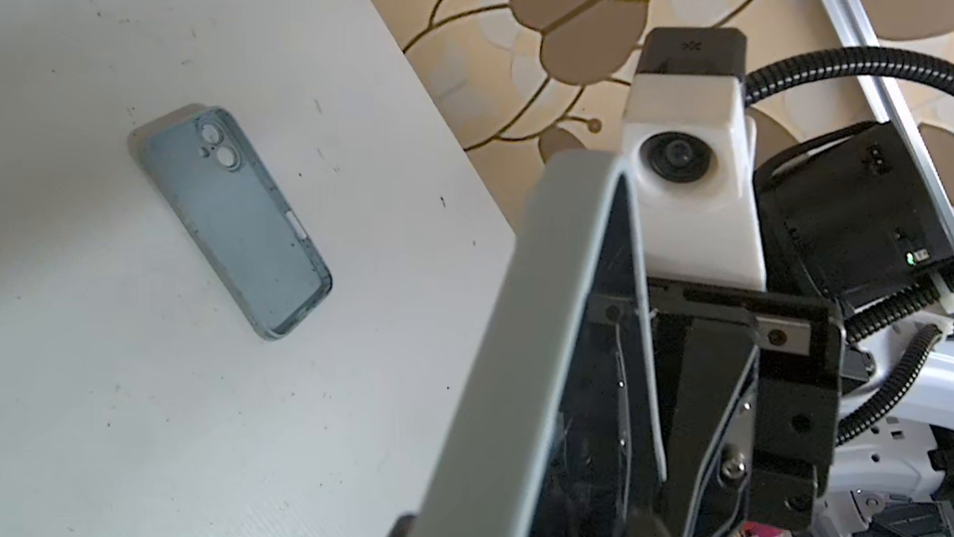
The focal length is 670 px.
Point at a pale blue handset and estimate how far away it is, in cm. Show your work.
Location: (210, 176)
Opposite edges: (197, 243), (277, 188)
Apparent span = √((277 − 197)² + (243 − 188)²) = 97 px
Physical span ≈ 7.0 cm
Distance = focal length × physical span ÷ apparent span = 670 × 7.0 ÷ 97 = 48.4 cm
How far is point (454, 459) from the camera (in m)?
0.07
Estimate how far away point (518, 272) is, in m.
0.09
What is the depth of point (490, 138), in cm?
80.7
